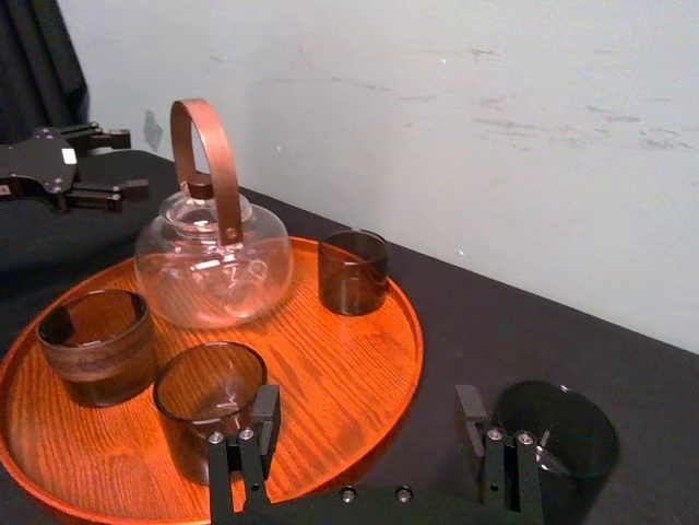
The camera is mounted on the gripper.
### What's the camera's distance to the point at (587, 19)? A rough figure will do.
34 centimetres

### Compute the depth of the point at (350, 371) in camera coordinates. A rough figure will do.
35 centimetres

### Estimate depth: the point at (184, 222). A rough figure will do.
36 centimetres

### What's the distance to the point at (324, 376) from the camera position? A rough figure will do.
34 centimetres

